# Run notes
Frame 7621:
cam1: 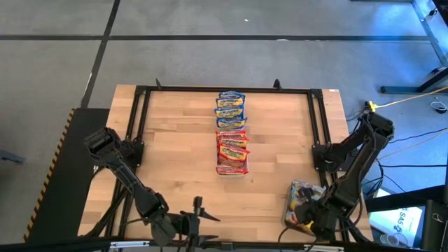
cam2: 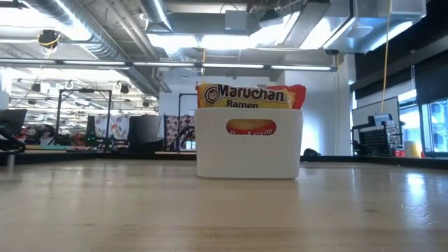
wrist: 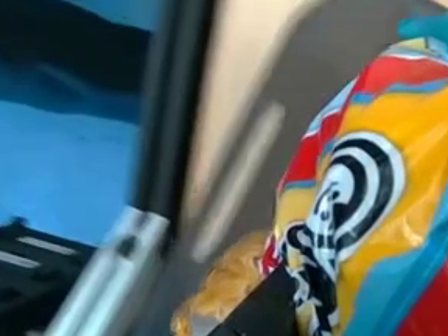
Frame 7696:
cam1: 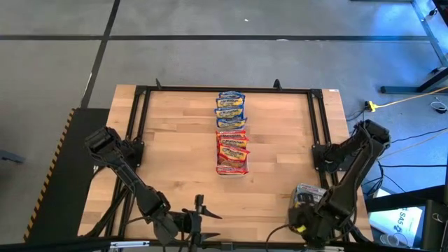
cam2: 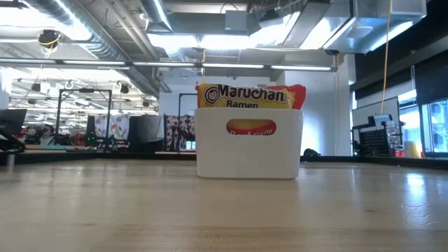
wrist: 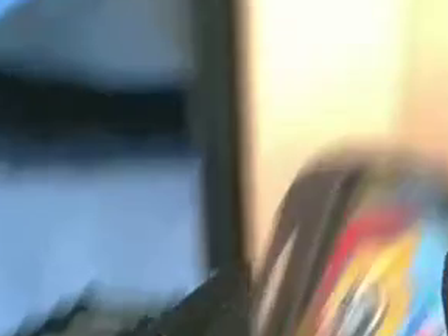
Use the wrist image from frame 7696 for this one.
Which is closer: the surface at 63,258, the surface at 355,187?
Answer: surface at 355,187
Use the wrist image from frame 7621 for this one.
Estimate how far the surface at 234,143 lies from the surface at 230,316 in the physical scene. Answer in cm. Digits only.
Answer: 13.9
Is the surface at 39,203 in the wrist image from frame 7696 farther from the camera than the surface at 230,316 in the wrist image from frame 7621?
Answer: Yes.
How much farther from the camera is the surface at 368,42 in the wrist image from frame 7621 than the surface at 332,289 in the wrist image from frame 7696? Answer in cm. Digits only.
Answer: 3.1
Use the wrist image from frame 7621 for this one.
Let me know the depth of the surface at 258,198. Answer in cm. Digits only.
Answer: 20.9
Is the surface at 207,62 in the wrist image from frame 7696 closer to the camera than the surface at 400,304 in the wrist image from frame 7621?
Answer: No.
